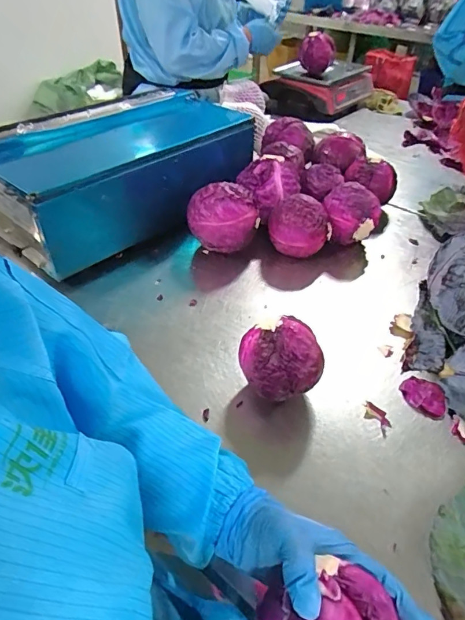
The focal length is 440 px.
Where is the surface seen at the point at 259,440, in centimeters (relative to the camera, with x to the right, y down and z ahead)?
(3.3, 15.8, 52.4)

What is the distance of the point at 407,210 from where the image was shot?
0.951 m

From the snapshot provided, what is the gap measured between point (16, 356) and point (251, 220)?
588mm

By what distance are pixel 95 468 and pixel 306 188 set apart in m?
0.754

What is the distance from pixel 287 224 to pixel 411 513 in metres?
0.495

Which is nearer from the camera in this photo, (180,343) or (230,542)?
(230,542)

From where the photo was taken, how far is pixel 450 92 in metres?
1.449

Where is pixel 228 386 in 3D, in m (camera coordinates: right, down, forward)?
(-0.005, 0.104, 0.584)

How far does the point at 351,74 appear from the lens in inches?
54.13

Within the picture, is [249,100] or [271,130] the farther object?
[249,100]

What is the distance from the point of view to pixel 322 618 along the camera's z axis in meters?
0.266

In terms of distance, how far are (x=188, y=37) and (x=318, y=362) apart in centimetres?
108.0

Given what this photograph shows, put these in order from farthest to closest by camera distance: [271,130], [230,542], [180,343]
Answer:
[271,130]
[180,343]
[230,542]

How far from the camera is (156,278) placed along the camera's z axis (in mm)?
768

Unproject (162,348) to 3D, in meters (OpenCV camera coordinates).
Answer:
(-0.102, 0.056, 0.635)

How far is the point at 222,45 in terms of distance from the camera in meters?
1.242

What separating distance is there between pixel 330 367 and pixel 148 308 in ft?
0.995

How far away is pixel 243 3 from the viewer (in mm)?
1301

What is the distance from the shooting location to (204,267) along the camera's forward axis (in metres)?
0.806

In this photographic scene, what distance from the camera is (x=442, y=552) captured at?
418mm

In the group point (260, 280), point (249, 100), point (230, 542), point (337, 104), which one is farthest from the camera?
point (337, 104)

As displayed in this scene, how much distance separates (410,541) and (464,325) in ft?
0.992

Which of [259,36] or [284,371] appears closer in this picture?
[284,371]
